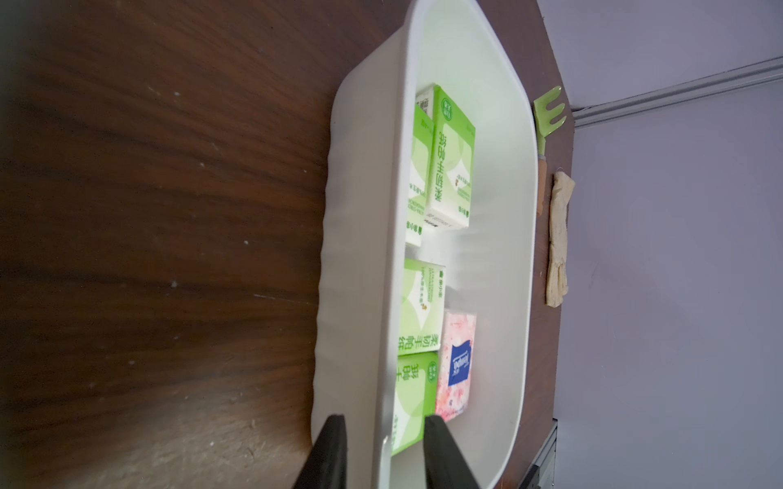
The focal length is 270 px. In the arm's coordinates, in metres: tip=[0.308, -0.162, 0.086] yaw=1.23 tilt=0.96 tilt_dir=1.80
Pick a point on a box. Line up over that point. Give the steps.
Box: at (422, 276)
Where the gripper would land: (380, 411)
Offset right in the picture ≈ 0.067 m
Offset up in the picture ≈ 0.041 m
Picture right, in the arm's axes = (cos(yaw), sin(yaw)) = (cos(1.23), sin(1.23)) = (0.334, 0.942)
Picture up, in the arm's axes = (-sin(yaw), cos(yaw)) = (-0.942, 0.334)
Move = offset right · picture right + offset up · picture up = 0.067 · (0.334, 0.942) + 0.041 · (-0.942, 0.334) = (-0.016, 0.077) m
Goal = tip + move = (0.308, -0.162) + (-0.016, 0.077) = (0.292, -0.085) m
Distance to move = √((-0.016)² + 0.077²) = 0.079 m
Lined up already (within 0.02 m)? 0.079 ≥ 0.02, so no
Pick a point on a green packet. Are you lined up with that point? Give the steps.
Green packet: at (417, 367)
Where the gripper would land: (380, 411)
Offset right in the picture ≈ 0.063 m
Offset up in the picture ≈ -0.010 m (as if seen from straight overhead; perspective puts the point's pixel above the landing spot)
Picture right, in the arm's axes = (cos(yaw), sin(yaw)) = (cos(1.23), sin(1.23)) = (0.334, 0.942)
Picture up, in the arm's axes = (-sin(yaw), cos(yaw)) = (-0.942, 0.334)
Move = offset right · picture right + offset up · picture up = 0.063 · (0.334, 0.942) + (-0.010) · (-0.942, 0.334) = (0.030, 0.056) m
Goal = tip + move = (0.308, -0.162) + (0.030, 0.056) = (0.338, -0.106) m
Distance to move = √(0.030² + 0.056²) = 0.064 m
Lined up (within 0.02 m)? 0.064 ≥ 0.02, so no
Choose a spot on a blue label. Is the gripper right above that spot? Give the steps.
Blue label: at (461, 352)
Where the gripper would land: (380, 411)
Offset right in the picture ≈ 0.122 m
Offset up in the picture ≈ -0.016 m (as if seen from straight overhead; perspective puts the point's pixel above the landing spot)
Picture right, in the arm's axes = (cos(yaw), sin(yaw)) = (cos(1.23), sin(1.23)) = (0.334, 0.942)
Picture up, in the arm's axes = (-sin(yaw), cos(yaw)) = (-0.942, 0.334)
Move = offset right · picture right + offset up · picture up = 0.122 · (0.334, 0.942) + (-0.016) · (-0.942, 0.334) = (0.056, 0.110) m
Goal = tip + move = (0.308, -0.162) + (0.056, 0.110) = (0.364, -0.052) m
Distance to move = √(0.056² + 0.110²) = 0.123 m
Lined up (within 0.02 m)? 0.123 ≥ 0.02, so no
